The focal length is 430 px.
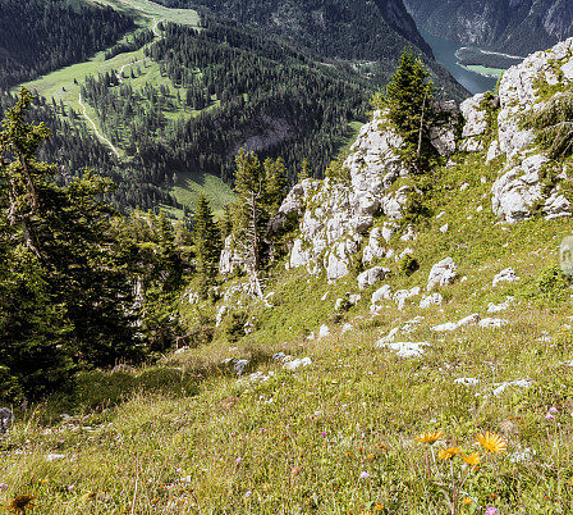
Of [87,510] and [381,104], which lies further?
[381,104]

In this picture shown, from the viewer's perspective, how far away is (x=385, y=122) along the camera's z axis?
3293 cm

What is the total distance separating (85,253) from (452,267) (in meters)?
17.4

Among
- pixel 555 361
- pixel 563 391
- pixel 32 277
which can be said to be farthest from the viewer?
pixel 32 277

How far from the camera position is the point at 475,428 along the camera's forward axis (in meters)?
5.05

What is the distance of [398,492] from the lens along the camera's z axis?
13.1 feet

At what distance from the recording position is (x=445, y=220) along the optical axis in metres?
25.9

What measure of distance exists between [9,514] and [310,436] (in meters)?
3.32

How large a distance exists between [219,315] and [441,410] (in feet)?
122

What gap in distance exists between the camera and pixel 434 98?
30.3 m

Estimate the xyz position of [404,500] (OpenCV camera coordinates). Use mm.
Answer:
(1109, 2218, 3813)

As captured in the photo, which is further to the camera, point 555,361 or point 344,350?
point 344,350

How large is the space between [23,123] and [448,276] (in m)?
19.6

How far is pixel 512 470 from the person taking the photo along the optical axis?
12.6 ft

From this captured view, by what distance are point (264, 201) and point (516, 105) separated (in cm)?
2725

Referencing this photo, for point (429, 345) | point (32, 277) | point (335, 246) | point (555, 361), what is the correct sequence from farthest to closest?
point (335, 246) > point (32, 277) > point (429, 345) > point (555, 361)

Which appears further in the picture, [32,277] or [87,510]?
[32,277]

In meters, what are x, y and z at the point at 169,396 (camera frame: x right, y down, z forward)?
(-2.78, 3.42, 10.90)

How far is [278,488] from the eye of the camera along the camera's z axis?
4525 mm

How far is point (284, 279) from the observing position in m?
39.0

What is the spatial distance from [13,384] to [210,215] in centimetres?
4747

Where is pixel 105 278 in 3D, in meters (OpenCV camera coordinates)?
(-8.14, 0.97, 20.73)

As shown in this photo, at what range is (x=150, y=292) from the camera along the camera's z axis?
21.4m
